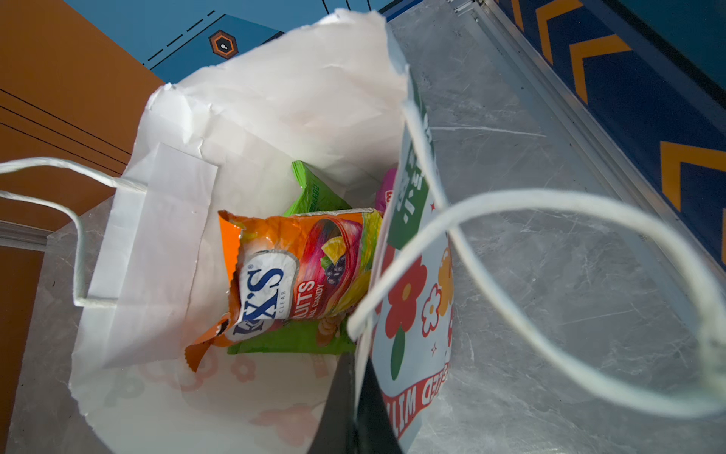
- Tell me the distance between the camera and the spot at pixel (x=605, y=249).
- 0.275 metres
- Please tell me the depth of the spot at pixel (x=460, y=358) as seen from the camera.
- 0.291 metres
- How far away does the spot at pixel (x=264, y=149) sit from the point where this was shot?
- 0.198 metres
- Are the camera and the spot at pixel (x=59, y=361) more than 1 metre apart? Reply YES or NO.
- NO
